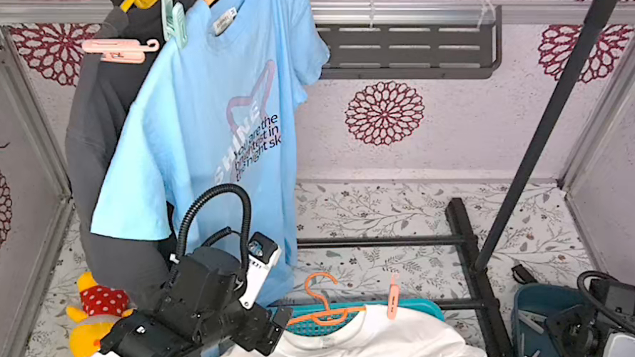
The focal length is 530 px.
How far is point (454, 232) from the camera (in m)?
1.13
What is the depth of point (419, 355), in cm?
85.7
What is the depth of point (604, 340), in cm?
67.6
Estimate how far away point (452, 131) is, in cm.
120.5
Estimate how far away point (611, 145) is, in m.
1.13
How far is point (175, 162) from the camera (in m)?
0.61
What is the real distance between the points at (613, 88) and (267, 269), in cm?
85.0
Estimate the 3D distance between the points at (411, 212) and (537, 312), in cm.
33.6
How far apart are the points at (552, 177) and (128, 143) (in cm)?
107.5
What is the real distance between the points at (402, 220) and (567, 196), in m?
0.43
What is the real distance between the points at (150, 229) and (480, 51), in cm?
69.0
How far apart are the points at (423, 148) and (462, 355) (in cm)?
55.6
